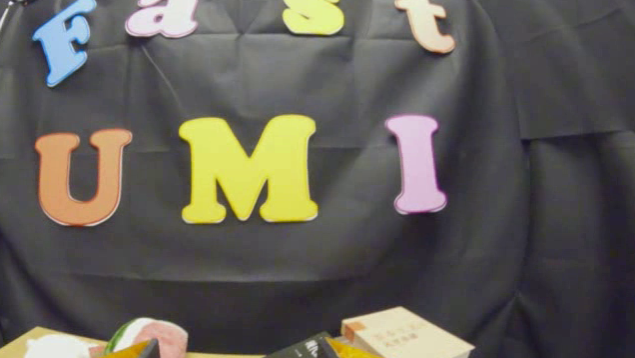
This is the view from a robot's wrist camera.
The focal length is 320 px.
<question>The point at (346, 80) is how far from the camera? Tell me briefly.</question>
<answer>The depth at the point at (346, 80) is 88.1 centimetres.</answer>
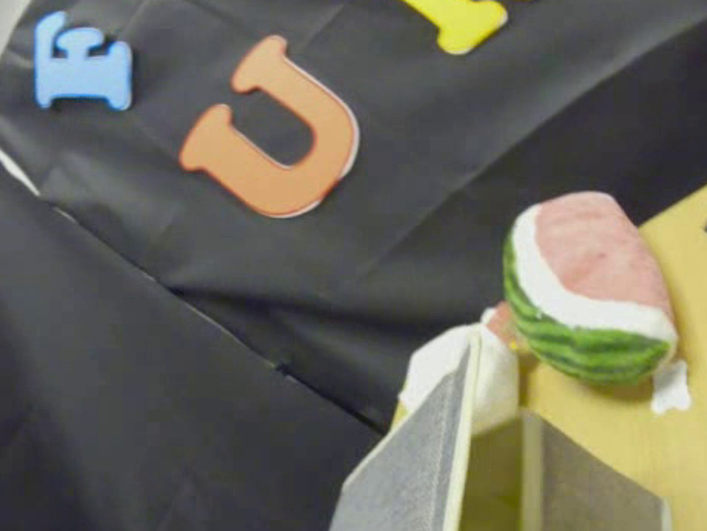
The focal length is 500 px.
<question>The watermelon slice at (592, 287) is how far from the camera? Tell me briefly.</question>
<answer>The depth at the watermelon slice at (592, 287) is 38.8 centimetres.</answer>
